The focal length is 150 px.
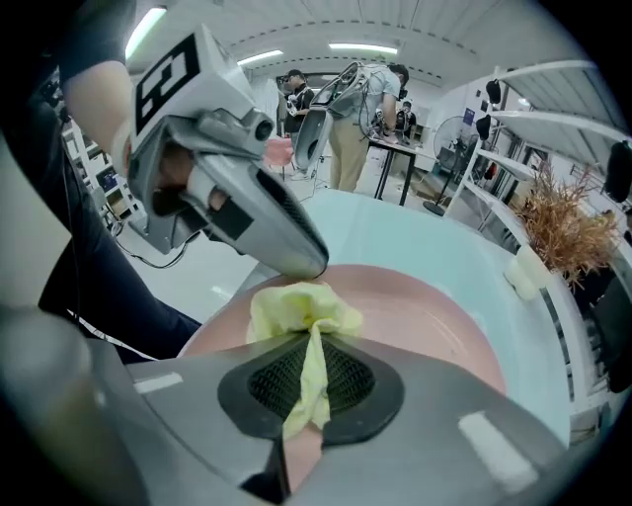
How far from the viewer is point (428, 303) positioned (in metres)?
0.115

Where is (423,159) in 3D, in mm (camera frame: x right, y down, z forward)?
(2753, -2411, 2903)

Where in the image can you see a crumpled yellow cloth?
(297, 306)

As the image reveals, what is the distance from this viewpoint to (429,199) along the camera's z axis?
2.156 m

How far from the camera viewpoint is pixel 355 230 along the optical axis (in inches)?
8.57

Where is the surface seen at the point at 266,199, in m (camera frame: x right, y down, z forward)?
(-0.027, -0.031, 0.079)

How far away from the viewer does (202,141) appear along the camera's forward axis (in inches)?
2.48

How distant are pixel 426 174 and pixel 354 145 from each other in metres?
3.488

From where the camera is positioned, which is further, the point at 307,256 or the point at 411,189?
the point at 411,189

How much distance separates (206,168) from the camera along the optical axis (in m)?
0.066

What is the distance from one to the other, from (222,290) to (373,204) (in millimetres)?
1211

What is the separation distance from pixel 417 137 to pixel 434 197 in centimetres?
193.6

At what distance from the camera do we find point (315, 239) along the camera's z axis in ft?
0.394

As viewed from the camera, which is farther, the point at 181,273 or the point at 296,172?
the point at 296,172

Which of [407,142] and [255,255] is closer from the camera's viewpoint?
[255,255]

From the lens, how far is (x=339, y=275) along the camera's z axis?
12.7cm

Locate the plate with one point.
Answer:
[425, 315]

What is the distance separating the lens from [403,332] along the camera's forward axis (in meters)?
0.114

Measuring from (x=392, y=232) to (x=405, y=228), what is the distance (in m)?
0.036
